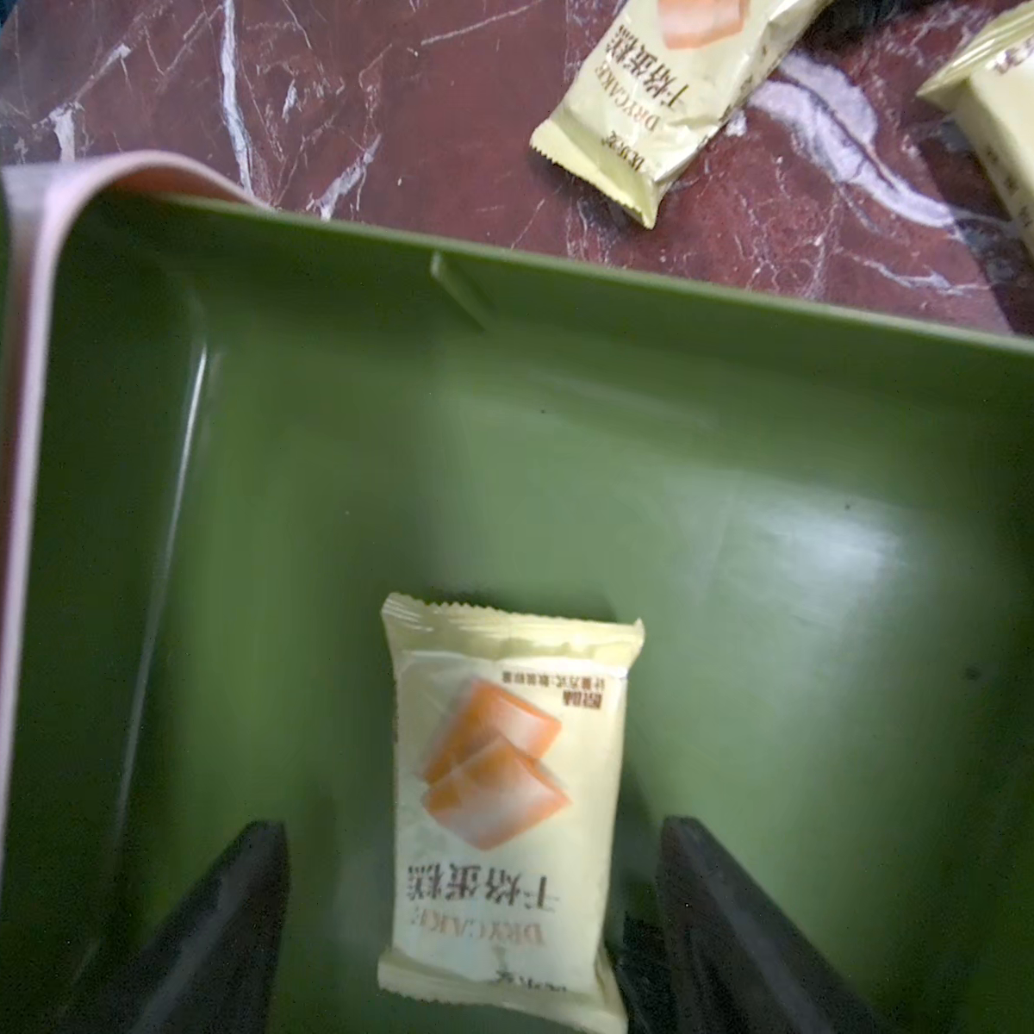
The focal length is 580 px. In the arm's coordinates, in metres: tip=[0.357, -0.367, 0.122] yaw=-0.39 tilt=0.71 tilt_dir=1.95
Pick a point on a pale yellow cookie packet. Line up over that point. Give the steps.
Pale yellow cookie packet: at (508, 683)
Spot straight below the gripper: (525, 791)
Error right in the image ≈ -0.003 m
Error up in the image ≈ 0.019 m
Image right, in the arm's axes = (cos(yaw), sin(yaw)) = (cos(-0.39), sin(-0.39)) = (0.925, -0.380)
Image up, in the arm's axes = (-sin(yaw), cos(yaw)) = (0.380, 0.925)
Move = error right × image right + error up × image up = -0.003 × (0.925, -0.380) + 0.019 × (0.380, 0.925) = (0.004, 0.019) m
Target = tip + move = (0.357, -0.367) + (0.004, 0.019) = (0.361, -0.348) m
Length of the move = √(0.004² + 0.019²) = 0.019 m
Lined up before the move (within 0.02 m)? 0.019 < 0.02, so yes
